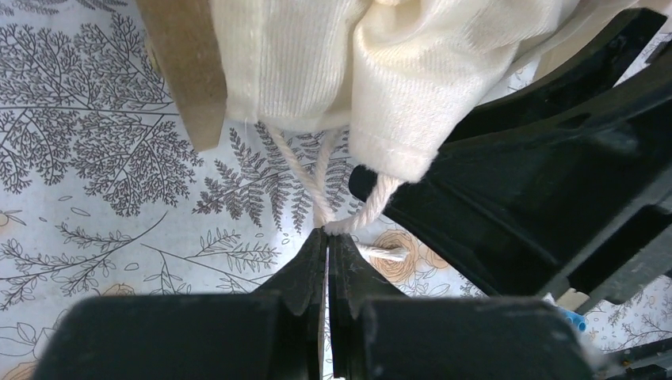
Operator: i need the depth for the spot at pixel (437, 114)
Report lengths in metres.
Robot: ~0.102 metres
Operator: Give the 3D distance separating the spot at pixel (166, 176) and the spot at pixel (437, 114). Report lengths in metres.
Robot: ~0.156 metres
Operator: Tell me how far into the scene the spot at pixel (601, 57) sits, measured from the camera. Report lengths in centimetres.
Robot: ~13.2 centimetres
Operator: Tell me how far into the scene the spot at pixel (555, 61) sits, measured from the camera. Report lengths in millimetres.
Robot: ~210 millimetres
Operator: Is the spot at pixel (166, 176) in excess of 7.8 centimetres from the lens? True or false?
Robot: True
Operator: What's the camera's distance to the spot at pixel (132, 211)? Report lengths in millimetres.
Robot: ~187 millimetres
